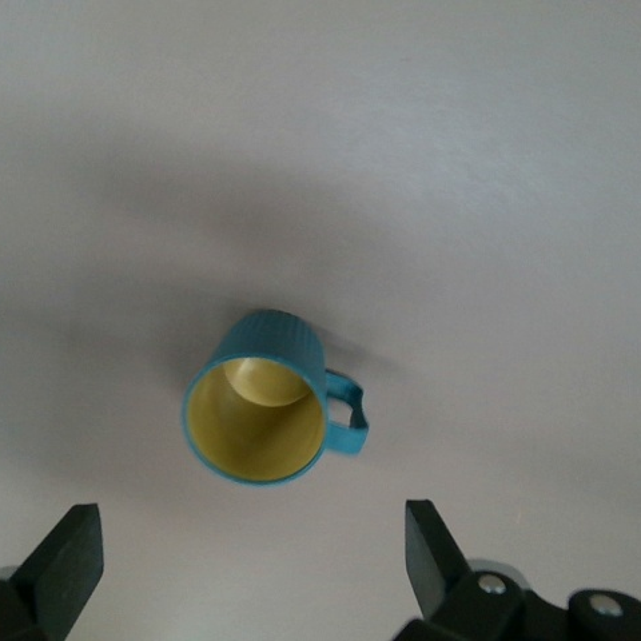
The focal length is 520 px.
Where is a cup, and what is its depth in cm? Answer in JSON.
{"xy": [259, 428], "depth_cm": 35.3}
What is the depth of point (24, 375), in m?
0.396
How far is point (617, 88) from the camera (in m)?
0.301
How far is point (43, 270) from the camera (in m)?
0.370
